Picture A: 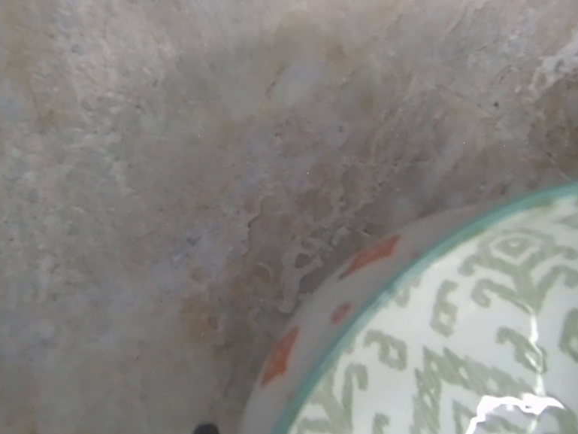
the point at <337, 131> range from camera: 5.1 in.
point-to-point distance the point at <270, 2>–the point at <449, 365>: 3.7 in.
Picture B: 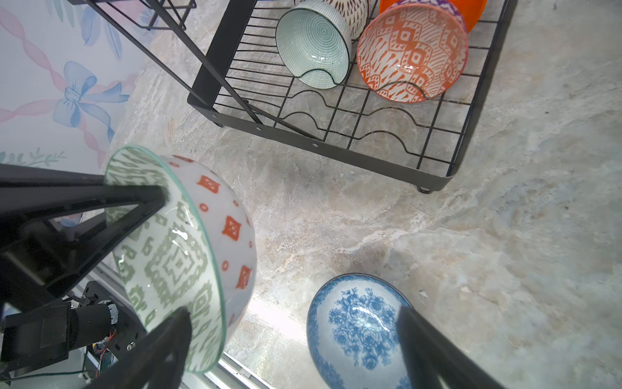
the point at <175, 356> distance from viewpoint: 3.2 in.
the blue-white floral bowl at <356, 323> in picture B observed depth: 10.5 in.
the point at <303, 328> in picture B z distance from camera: 11.7 in.
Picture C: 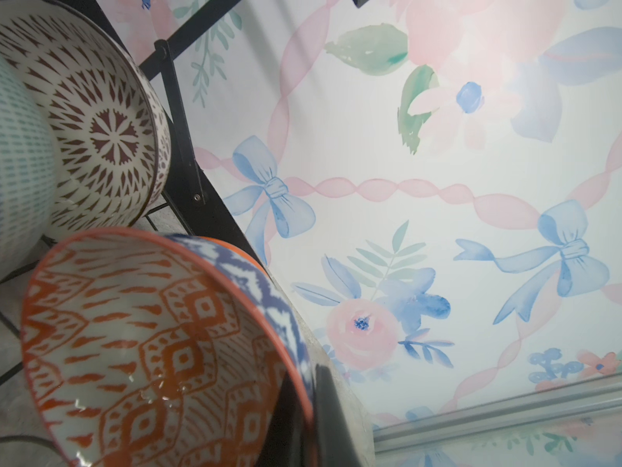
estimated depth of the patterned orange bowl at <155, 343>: 5.1 in.
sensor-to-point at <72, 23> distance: 4.8 in.
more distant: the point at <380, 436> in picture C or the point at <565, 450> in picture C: The point at <380, 436> in picture C.
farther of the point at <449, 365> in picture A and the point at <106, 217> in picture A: The point at <449, 365> in picture A.
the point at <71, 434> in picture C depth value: 4.1 in.
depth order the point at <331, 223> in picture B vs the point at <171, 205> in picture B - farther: The point at <331, 223> in picture B.
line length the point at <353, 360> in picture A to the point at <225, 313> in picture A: 1.3 in.
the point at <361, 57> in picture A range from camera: 5.0 in.
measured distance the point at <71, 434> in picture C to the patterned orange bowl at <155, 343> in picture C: 1.6 in.
